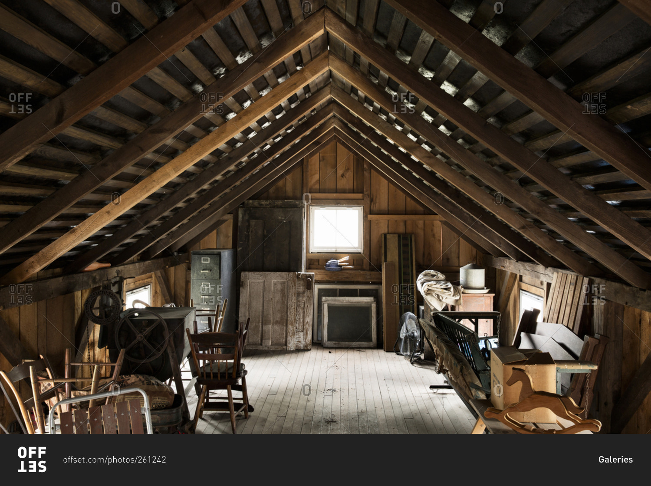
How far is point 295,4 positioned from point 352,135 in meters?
3.78

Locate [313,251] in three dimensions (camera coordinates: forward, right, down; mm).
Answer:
(7836, -229, 157)

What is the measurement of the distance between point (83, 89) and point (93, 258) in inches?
119

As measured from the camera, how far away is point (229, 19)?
257cm

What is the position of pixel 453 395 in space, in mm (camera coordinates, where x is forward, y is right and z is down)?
(5250, 1589, 1891)

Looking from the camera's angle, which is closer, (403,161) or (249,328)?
(403,161)

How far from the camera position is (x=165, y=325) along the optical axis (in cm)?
402

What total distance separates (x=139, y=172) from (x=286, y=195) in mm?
4160

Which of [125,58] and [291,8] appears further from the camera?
[291,8]

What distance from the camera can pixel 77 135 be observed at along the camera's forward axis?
2.51m

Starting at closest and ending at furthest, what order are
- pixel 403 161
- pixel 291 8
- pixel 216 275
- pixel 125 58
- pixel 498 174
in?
pixel 125 58
pixel 291 8
pixel 498 174
pixel 403 161
pixel 216 275

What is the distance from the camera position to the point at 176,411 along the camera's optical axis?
12.1 ft

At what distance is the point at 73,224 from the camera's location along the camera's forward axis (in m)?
3.81

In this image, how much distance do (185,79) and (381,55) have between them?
1.33 m

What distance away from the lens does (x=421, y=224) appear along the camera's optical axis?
25.1 ft

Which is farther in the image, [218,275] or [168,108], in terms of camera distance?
[218,275]

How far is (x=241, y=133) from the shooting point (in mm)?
4223

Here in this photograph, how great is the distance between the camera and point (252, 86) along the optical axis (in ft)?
11.6

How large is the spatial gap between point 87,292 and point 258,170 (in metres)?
2.84

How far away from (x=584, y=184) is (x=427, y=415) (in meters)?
2.96

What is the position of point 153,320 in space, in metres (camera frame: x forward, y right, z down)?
(4.16, -1.70, 0.76)

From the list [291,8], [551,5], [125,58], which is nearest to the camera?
[551,5]

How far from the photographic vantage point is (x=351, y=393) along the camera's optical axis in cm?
523
